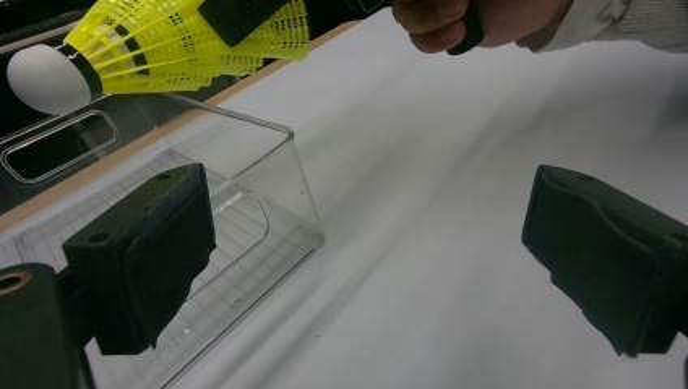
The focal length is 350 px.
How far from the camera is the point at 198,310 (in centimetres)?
17.3

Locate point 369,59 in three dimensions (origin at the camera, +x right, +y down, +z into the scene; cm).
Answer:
(3.4, -18.5, 47.9)

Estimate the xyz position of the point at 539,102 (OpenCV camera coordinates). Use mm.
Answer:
(169, -80, 303)

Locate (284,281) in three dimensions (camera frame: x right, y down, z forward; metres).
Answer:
(-0.035, 0.051, 0.206)

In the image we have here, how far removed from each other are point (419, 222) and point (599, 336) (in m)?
0.105

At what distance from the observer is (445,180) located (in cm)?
24.8

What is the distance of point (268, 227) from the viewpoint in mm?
181

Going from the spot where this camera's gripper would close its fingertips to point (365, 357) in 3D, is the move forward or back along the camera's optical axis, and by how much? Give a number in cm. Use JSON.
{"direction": "forward", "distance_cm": 5.1}

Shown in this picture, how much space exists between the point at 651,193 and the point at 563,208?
0.173 meters

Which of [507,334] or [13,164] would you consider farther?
[13,164]

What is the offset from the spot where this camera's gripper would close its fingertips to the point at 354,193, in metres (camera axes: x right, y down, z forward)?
(-0.002, -0.003, 0.146)

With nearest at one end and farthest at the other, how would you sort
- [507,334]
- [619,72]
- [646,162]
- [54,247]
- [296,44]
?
[507,334] < [296,44] < [646,162] < [54,247] < [619,72]

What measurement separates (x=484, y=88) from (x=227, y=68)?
0.255 m

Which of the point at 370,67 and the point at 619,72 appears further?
the point at 370,67

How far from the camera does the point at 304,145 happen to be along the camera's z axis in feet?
1.085

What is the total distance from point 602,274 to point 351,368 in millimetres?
119

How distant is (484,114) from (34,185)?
1.359 ft

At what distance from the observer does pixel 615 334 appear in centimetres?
7.1

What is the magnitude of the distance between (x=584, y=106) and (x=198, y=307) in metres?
0.316

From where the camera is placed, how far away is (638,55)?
1.088ft

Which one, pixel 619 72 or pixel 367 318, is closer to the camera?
pixel 367 318

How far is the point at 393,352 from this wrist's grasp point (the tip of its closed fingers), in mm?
87

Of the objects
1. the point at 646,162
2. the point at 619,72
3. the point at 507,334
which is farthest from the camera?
the point at 619,72

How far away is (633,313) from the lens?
0.066 meters

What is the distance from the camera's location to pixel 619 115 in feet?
0.868

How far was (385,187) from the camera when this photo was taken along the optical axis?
25.7 centimetres

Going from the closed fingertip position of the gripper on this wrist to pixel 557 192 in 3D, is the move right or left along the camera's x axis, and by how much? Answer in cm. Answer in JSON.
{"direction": "right", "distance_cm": 4.1}
